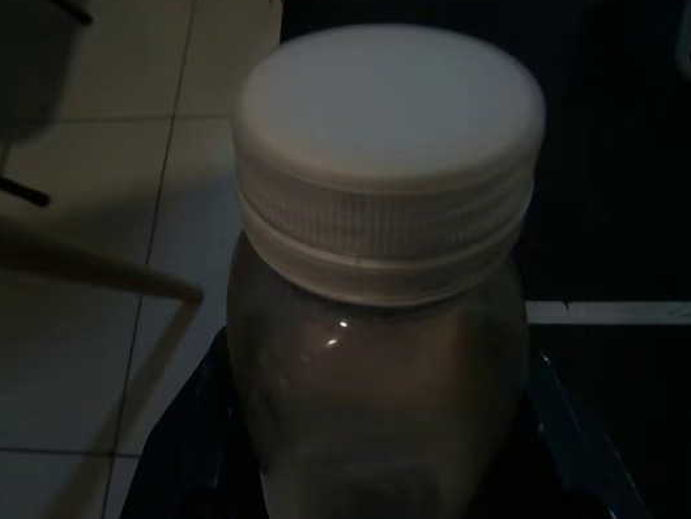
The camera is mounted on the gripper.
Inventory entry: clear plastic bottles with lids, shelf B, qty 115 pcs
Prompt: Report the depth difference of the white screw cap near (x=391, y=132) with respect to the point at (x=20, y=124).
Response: -91.6 cm.

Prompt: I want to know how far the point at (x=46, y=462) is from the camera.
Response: 80.4 cm.

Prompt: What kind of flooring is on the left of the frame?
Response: Pale square tiles

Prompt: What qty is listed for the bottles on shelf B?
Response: 115 pcs

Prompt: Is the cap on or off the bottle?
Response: The cap is on the bottle.

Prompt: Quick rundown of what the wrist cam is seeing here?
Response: A translucent container with a ribbed white lid is close to the camera in a dimly lit scene, with dark gripper parts around its lower half. To the left are floor tiles with a light-coloured leg-like piece and its shadow. The right side is mostly black, crossed by a pale strip.

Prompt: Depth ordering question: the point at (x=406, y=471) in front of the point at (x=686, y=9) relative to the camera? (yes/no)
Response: Yes.

